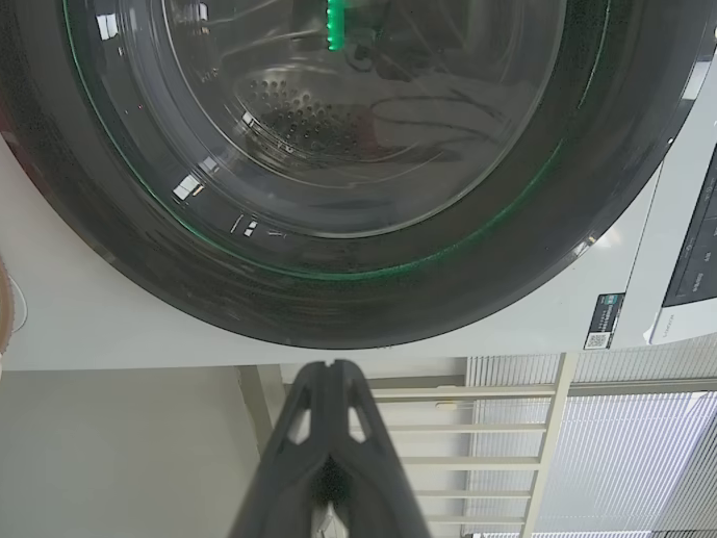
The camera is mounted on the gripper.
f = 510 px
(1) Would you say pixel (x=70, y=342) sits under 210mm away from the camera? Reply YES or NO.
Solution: NO
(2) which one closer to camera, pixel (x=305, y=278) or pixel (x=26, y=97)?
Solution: Pixel (x=26, y=97).
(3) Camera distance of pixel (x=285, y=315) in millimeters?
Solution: Around 443mm.
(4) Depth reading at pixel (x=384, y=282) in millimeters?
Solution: About 444mm from the camera.
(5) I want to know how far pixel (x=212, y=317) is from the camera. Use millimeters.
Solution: That's 436mm.
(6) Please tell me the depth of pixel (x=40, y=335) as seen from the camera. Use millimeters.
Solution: The camera is 473mm from pixel (x=40, y=335).
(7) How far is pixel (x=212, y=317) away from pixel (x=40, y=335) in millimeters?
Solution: Best guess: 189mm.
